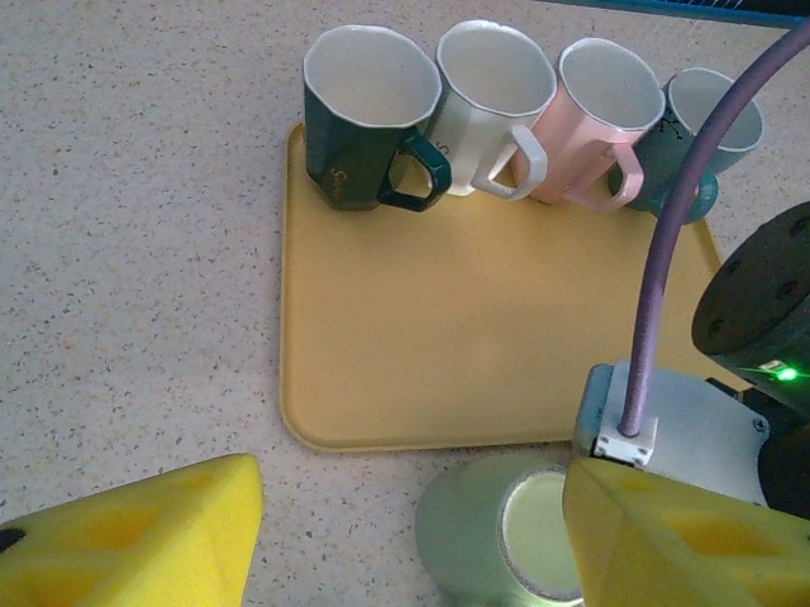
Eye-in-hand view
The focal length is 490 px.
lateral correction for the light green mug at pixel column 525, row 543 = 0.051 metres right.
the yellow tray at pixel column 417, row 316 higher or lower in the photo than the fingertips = Higher.
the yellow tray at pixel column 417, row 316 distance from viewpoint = 0.361 metres.
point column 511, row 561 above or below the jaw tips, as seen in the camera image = Below.
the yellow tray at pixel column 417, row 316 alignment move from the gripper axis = 0.003 metres right / 0.100 metres down.
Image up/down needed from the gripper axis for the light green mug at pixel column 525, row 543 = Down.
